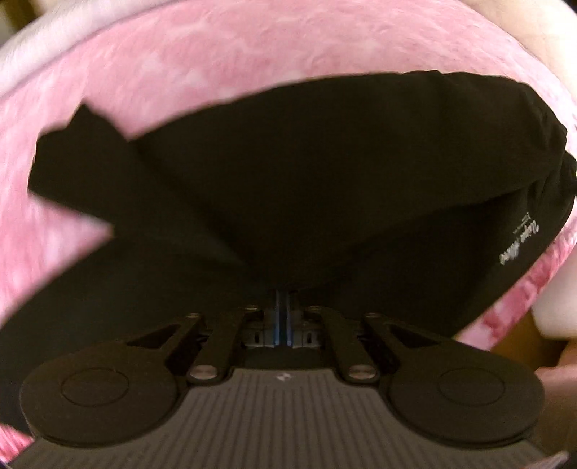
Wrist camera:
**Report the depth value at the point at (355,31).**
I'd estimate 14.2 inches.

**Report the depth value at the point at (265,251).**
I'd estimate 7.3 inches.

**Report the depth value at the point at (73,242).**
I'd estimate 8.1 inches.

